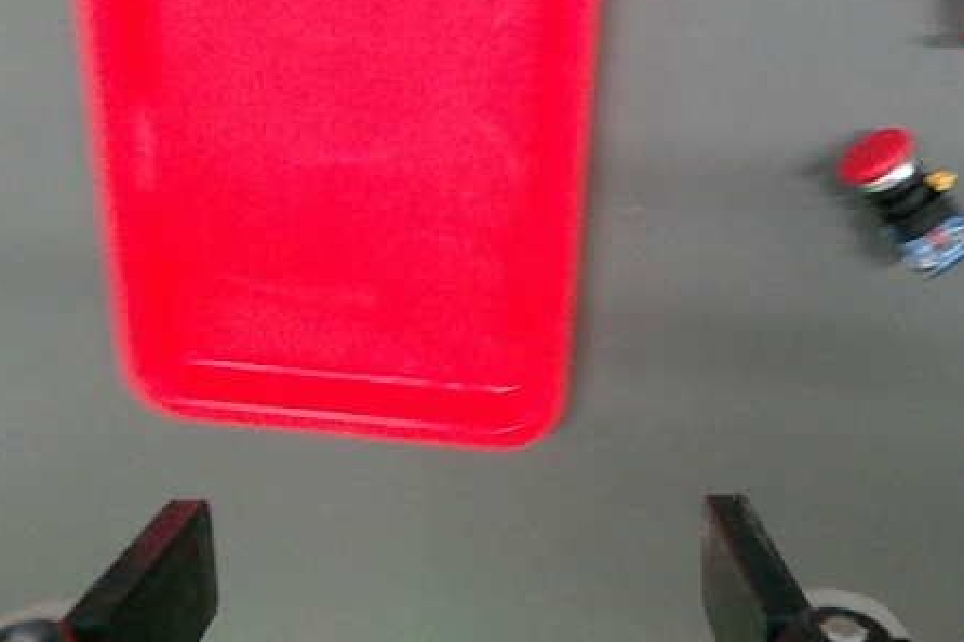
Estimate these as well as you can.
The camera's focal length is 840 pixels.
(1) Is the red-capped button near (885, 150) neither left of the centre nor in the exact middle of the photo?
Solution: Yes
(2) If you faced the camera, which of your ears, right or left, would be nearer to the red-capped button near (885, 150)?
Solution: Left
